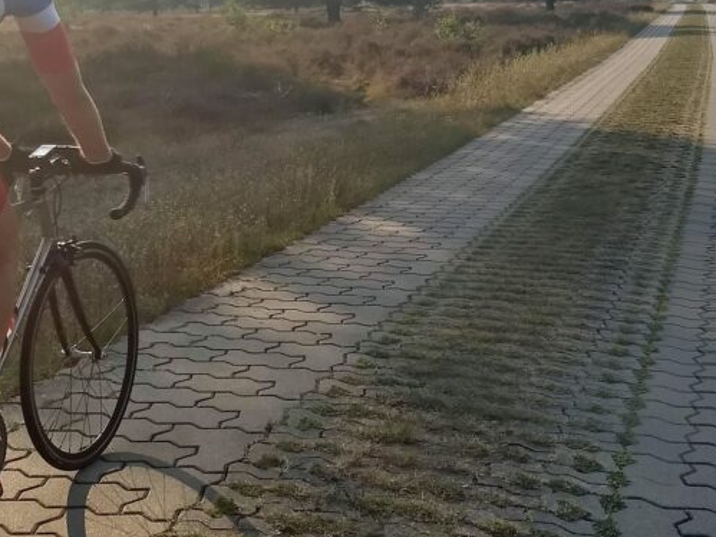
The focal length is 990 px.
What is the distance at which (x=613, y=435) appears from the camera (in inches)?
183

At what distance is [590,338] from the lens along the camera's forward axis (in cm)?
610

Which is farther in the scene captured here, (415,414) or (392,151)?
(392,151)

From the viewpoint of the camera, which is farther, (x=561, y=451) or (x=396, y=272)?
(x=396, y=272)

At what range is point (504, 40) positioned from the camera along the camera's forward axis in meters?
39.0

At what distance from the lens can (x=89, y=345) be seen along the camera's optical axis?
3931mm

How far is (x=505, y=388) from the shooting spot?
5.12m

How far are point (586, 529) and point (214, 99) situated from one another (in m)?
18.6

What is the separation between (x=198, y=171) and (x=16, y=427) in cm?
952

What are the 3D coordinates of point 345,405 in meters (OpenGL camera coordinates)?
(-0.07, -0.65, -4.74)

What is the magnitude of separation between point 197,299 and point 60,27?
12.9ft

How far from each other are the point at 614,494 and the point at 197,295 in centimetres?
352

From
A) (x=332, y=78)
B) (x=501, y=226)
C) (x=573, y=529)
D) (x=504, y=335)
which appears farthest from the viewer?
(x=332, y=78)

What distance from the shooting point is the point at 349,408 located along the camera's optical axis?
15.4 feet

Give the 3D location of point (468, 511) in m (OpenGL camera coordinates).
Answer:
(0.39, -0.88, -3.74)

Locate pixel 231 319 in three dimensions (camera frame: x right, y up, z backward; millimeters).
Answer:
(-801, -322, -6232)

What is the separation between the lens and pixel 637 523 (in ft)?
12.5

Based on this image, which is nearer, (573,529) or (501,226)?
(573,529)

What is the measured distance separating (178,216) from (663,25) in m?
63.9

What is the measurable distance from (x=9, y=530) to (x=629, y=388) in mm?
3240

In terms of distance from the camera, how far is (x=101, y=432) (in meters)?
4.03

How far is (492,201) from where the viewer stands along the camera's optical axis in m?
10.7

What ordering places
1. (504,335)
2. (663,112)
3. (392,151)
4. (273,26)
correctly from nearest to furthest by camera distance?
(504,335) < (392,151) < (663,112) < (273,26)
